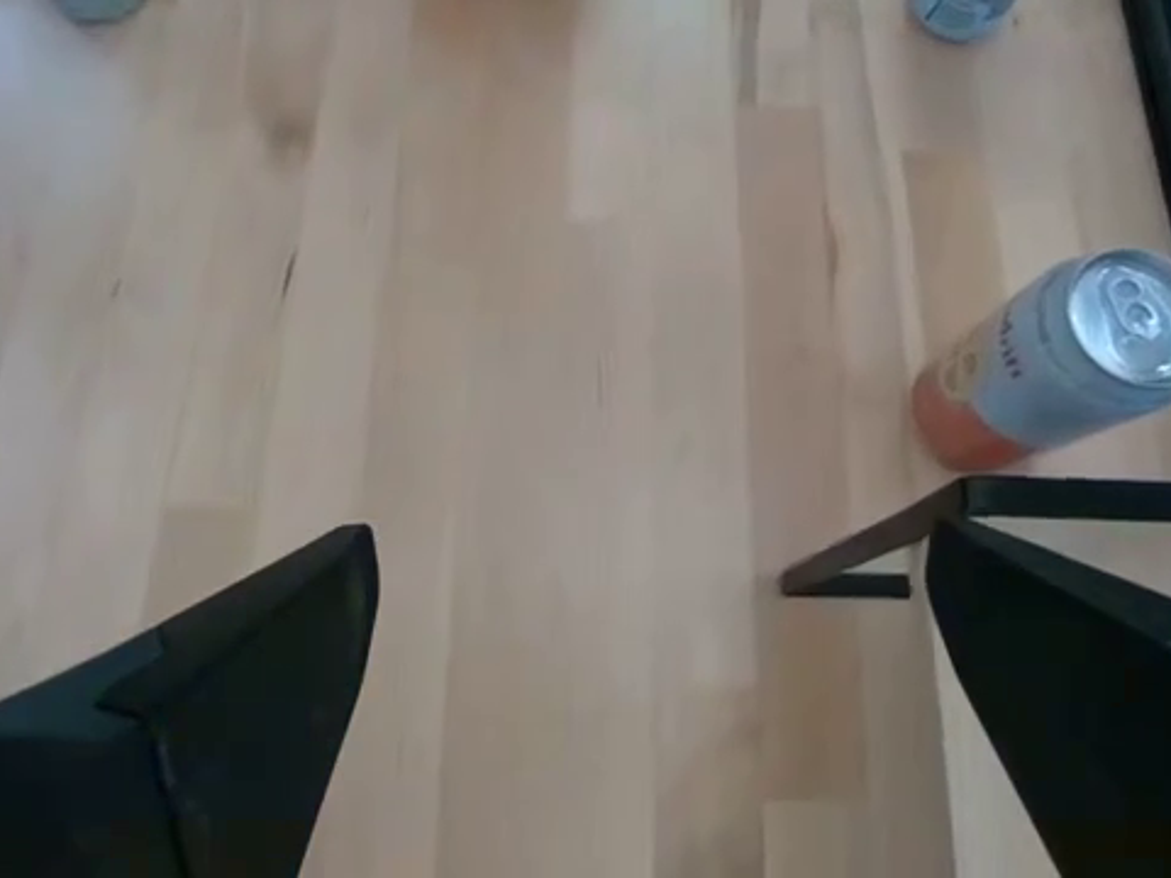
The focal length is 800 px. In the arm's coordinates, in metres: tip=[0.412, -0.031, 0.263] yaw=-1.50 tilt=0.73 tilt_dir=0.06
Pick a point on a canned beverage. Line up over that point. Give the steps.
Canned beverage: at (1096, 345)
Where the gripper would land: (595, 698)
Gap right in the image ≈ 0.176 m
Gap up in the image ≈ 0.113 m
Image right, in the arm's axes = (cos(yaw), sin(yaw)) = (cos(-1.50), sin(-1.50)) = (0.071, -0.997)
Image up, in the arm's axes = (-sin(yaw), cos(yaw)) = (0.997, 0.071)
Move = gap right × image right + gap up × image up = 0.176 × (0.071, -0.997) + 0.113 × (0.997, 0.071) = (0.125, -0.167) m
Target = tip + move = (0.412, -0.031) + (0.125, -0.167) = (0.537, -0.198) m
Length of the move = √(0.125² + (-0.167)²) = 0.209 m
Lined up before moving (within 0.02 m)? 0.209 ≥ 0.02, so no
